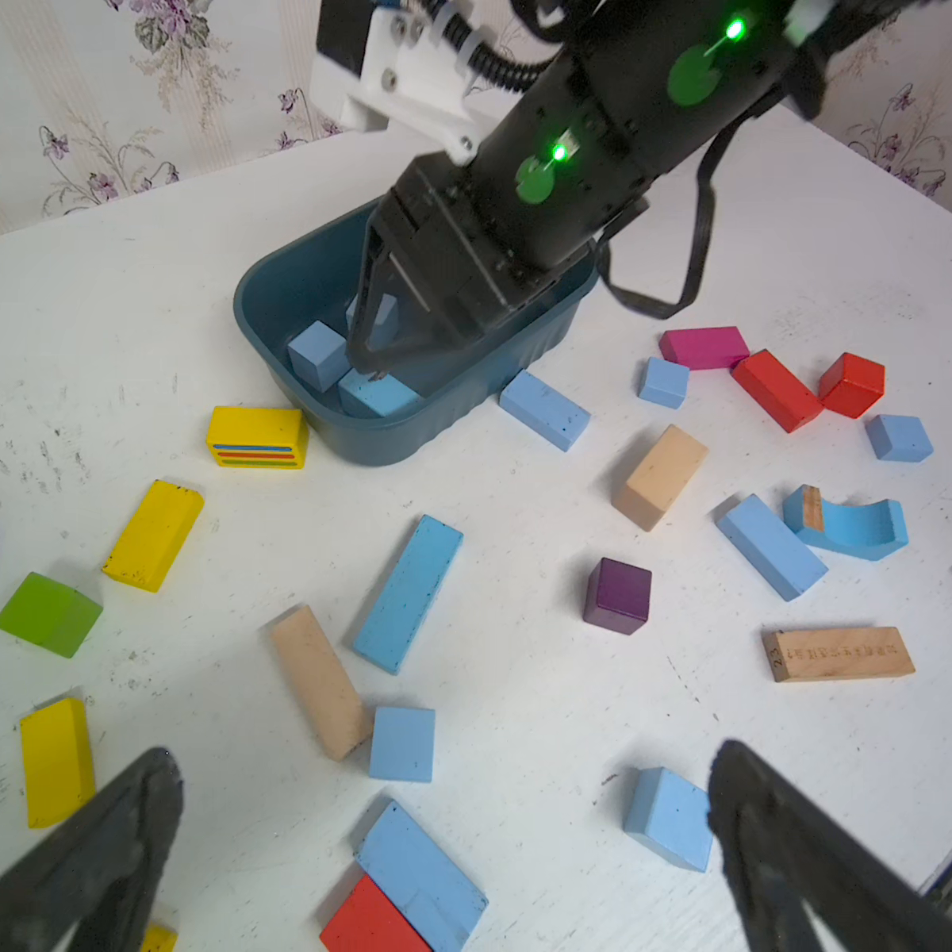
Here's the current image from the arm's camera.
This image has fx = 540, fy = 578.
1. After mirroring the image horizontally, which of the two has the larger x coordinate, the small light-blue block seen at 671,804 or the square block seen at 47,612?
The square block
2. Suppose the square block seen at 47,612 gets towed away from the small light-blue block seen at 671,804. Which side of the square block seen at 47,612 is at the back, left or right?
Right
